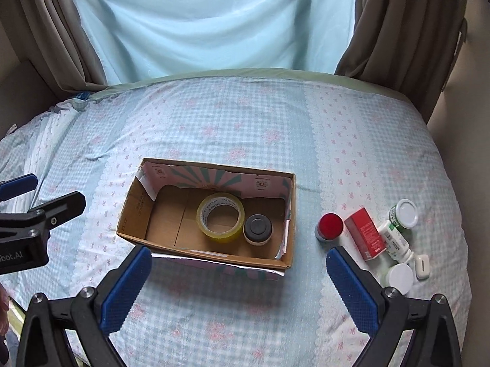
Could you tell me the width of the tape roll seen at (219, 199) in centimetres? About 9.6 cm.
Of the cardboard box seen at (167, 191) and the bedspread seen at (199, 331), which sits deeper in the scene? The cardboard box.
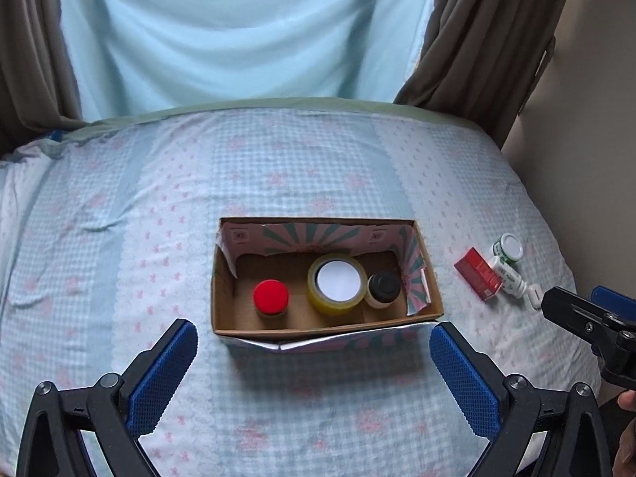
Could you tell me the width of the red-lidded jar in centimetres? About 5.2 cm.
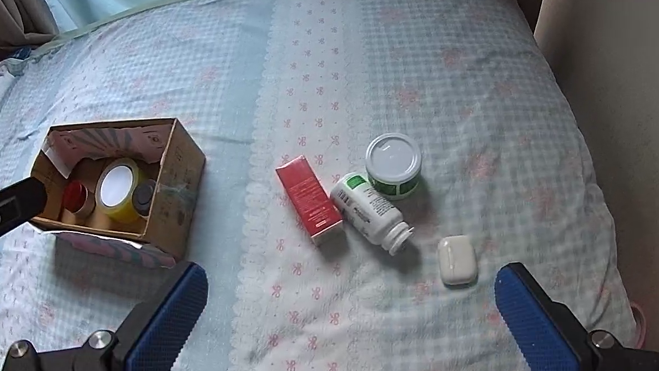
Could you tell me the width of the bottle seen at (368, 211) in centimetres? About 4.7 cm.
